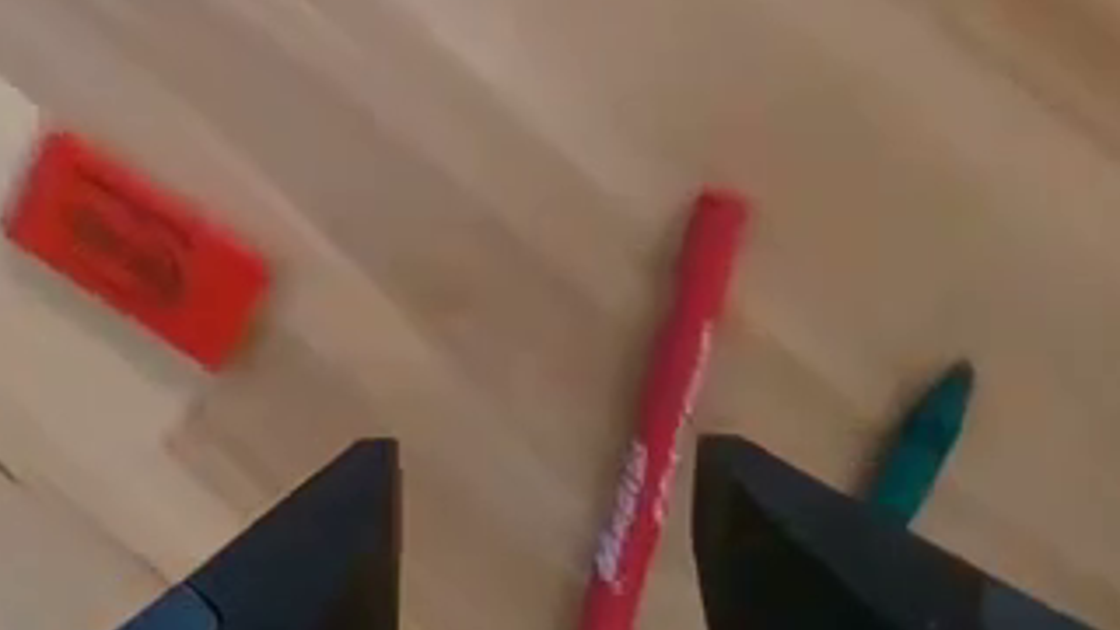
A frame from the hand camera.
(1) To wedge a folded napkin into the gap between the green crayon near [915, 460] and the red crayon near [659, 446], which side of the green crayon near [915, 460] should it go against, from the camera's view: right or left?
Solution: left
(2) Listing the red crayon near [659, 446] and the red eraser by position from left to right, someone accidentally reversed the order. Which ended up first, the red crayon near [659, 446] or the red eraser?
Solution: the red crayon
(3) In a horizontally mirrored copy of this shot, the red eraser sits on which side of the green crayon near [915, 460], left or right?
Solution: right
